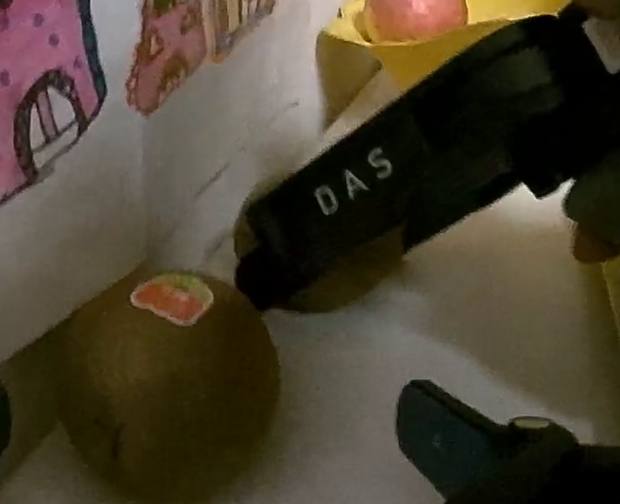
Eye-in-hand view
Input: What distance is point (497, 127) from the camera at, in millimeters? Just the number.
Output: 126
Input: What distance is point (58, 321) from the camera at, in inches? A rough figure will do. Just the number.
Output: 6
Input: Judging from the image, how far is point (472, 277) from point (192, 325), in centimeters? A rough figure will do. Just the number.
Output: 15
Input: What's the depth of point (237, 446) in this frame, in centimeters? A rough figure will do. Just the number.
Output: 16
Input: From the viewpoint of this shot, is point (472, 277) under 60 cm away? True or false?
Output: True
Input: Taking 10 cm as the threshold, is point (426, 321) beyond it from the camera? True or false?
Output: True
